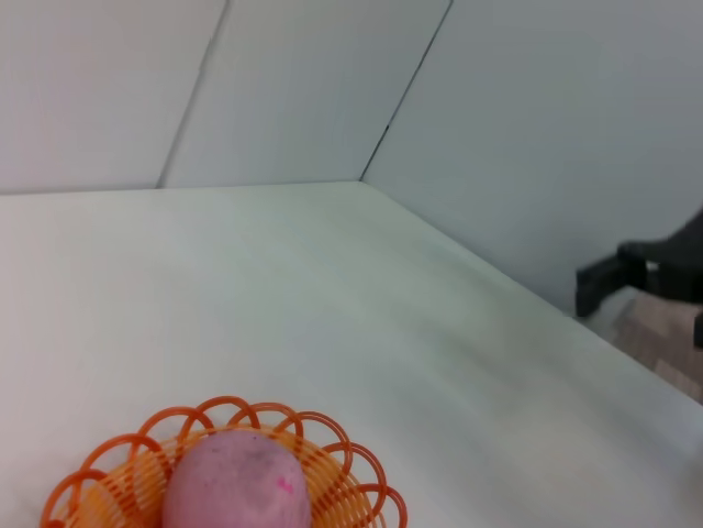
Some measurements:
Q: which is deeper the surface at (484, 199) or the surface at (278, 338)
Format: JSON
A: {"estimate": "surface at (484, 199)"}
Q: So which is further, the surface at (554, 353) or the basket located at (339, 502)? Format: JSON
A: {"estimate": "surface at (554, 353)"}
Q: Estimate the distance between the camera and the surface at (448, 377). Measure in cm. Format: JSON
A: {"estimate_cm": 53.7}
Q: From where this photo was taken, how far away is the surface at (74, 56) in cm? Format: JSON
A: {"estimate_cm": 45.4}
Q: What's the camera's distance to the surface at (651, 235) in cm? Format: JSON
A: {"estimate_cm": 76.2}
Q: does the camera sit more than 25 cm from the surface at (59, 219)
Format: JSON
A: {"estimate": true}
